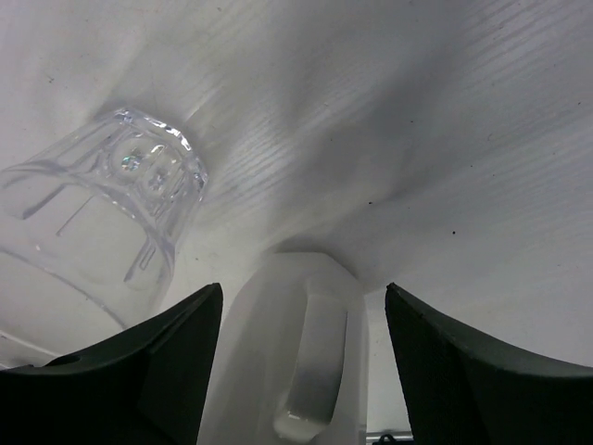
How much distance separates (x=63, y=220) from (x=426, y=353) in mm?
251

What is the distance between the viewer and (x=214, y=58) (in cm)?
14.3

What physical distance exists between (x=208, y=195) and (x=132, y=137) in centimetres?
4.7

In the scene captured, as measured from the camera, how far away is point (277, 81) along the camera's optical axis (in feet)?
0.47

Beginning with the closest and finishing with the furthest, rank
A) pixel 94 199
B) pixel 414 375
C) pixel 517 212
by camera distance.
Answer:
1. pixel 414 375
2. pixel 517 212
3. pixel 94 199

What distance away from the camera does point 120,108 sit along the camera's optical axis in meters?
0.17

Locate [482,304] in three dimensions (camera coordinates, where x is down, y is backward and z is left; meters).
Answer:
(0.046, -0.217, -0.107)

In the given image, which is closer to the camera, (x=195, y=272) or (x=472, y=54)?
(x=472, y=54)

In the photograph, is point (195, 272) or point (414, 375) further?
point (195, 272)

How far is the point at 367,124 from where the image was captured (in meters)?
0.15

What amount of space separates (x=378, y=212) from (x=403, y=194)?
1.7 centimetres

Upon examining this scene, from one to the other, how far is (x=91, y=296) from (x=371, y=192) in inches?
11.07

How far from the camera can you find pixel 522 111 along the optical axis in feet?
0.44

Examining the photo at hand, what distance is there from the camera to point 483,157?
14.9cm

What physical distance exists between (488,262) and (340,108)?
0.12m

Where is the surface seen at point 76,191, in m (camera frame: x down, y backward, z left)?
(-0.023, -0.222, 0.140)

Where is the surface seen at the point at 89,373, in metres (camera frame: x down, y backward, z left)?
(0.024, -0.060, 0.036)

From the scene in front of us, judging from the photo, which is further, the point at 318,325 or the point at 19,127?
the point at 19,127

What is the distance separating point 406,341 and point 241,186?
0.11 meters

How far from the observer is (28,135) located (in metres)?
0.20

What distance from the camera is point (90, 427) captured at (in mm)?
61

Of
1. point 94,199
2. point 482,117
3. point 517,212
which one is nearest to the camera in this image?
point 482,117

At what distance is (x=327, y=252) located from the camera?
0.698ft
